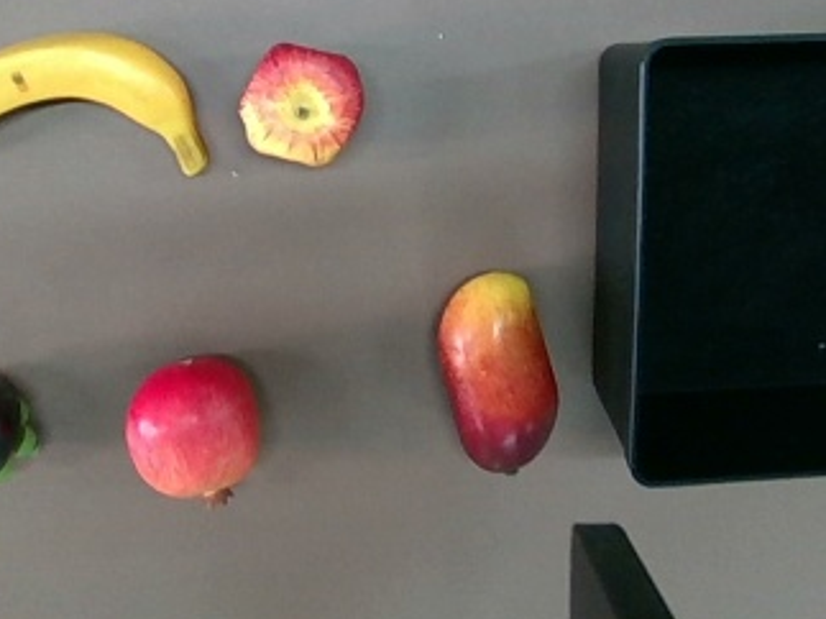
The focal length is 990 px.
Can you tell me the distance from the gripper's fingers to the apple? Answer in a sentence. The distance from the fingertips to the apple is 371 millimeters.
